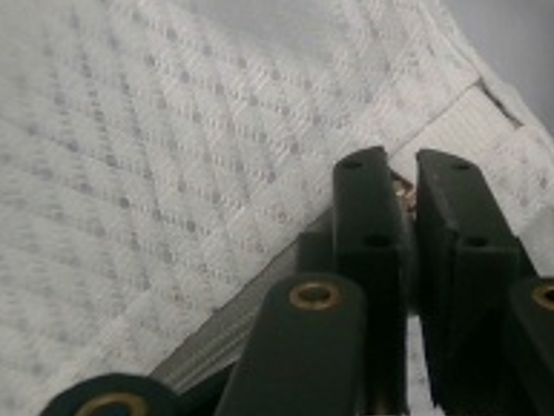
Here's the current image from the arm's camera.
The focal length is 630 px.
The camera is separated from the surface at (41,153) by 13 centimetres.
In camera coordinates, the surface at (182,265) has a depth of 12 centimetres.
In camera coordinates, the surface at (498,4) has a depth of 21 centimetres.
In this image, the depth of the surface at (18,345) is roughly 11 centimetres.
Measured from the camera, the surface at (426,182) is 10 centimetres away.
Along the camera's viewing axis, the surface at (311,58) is 14 centimetres out.
